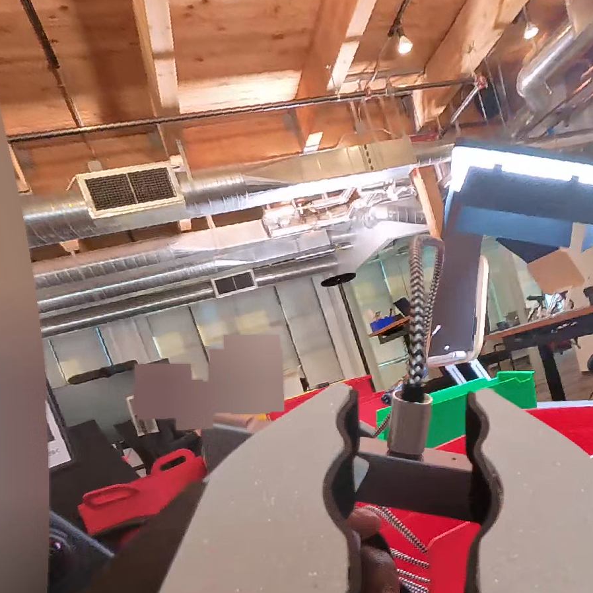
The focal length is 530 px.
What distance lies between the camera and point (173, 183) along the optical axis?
193.68 inches

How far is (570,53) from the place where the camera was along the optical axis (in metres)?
4.195

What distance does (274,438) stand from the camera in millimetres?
105

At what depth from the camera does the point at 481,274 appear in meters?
1.150

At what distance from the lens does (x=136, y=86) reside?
497.2cm

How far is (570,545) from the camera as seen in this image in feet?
0.222

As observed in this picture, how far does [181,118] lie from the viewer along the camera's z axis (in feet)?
14.466

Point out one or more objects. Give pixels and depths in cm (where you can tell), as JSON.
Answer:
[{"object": "lit panel lamp", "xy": [534, 183], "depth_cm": 83.4}, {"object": "braided cable", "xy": [420, 327]}, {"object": "green bin", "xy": [457, 395]}, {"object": "metal plug", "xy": [407, 424], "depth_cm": 14.2}]
